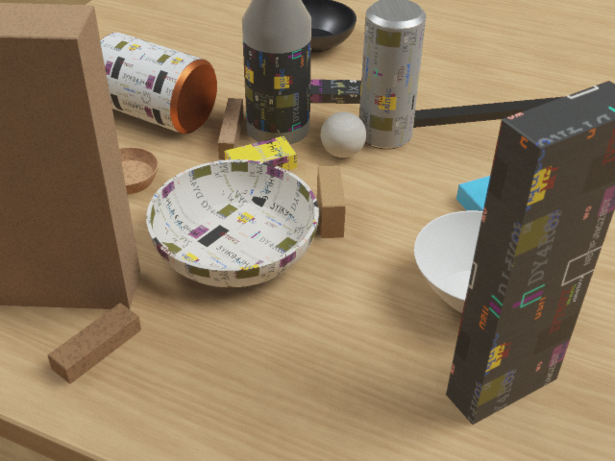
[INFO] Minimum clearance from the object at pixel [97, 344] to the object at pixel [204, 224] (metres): 0.05 m
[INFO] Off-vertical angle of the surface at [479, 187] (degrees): 90 degrees
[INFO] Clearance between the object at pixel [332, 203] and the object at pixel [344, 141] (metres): 0.05 m
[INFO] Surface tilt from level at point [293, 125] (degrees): 90 degrees
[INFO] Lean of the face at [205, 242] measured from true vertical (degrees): 90 degrees
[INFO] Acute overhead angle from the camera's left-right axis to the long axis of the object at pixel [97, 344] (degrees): 50 degrees
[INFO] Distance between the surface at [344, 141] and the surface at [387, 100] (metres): 0.05 m
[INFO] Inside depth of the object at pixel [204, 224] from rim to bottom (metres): 0.03 m
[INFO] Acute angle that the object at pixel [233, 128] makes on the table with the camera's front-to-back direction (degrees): 2 degrees
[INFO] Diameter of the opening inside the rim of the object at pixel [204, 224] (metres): 0.13 m
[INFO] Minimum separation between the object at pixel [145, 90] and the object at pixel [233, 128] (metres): 0.01 m
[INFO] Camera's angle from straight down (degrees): 48 degrees
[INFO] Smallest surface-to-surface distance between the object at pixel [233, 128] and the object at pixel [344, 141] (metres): 0.08 m
